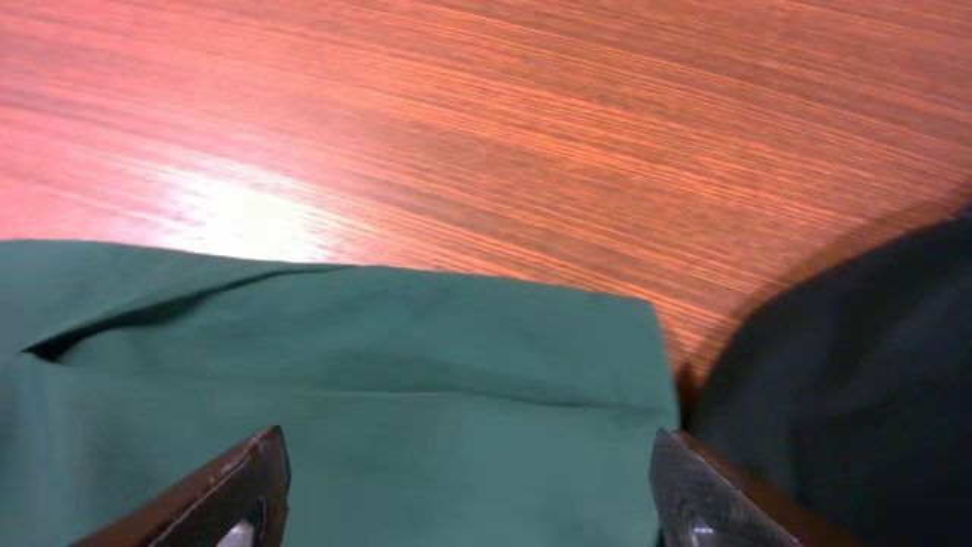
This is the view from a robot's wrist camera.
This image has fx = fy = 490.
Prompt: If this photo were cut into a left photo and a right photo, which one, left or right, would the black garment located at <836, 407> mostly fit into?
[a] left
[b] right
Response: b

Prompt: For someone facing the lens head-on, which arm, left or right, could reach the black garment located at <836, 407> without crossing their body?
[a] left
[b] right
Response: a

